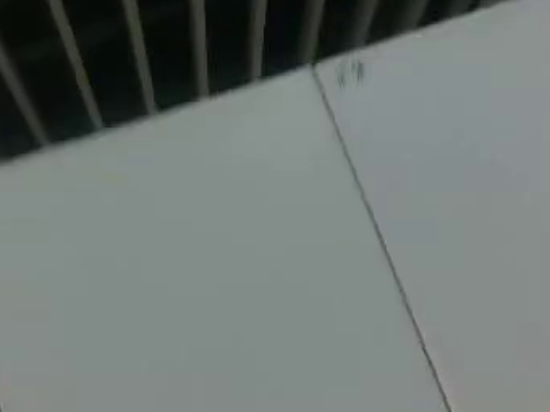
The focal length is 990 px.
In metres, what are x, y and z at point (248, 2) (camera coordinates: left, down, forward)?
(0.078, -0.570, 2.855)

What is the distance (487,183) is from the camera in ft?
3.225

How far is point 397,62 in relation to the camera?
1022 mm

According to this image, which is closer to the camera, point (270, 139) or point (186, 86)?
point (270, 139)

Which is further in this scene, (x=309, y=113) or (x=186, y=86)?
(x=186, y=86)

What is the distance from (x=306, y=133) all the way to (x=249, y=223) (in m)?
0.109

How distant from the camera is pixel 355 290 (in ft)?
3.086

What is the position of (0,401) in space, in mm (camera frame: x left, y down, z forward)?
(254, 181, 893)

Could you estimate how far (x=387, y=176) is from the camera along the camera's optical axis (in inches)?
38.57

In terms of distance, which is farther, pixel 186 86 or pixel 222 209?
pixel 186 86

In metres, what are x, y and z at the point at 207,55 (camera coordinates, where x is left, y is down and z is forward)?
(0.202, -0.450, 3.016)

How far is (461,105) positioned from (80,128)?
7.786ft

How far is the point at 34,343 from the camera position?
915 millimetres

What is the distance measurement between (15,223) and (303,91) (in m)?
0.314

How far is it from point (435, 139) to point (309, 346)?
24.1 centimetres

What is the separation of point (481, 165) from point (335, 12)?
225.9 centimetres

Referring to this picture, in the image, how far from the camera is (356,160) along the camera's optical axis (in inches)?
38.75

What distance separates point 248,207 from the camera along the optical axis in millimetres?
962

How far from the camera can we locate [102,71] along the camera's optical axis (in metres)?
2.942

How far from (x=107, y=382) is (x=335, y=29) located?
250.0 cm

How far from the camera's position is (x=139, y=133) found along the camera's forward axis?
3.225 feet
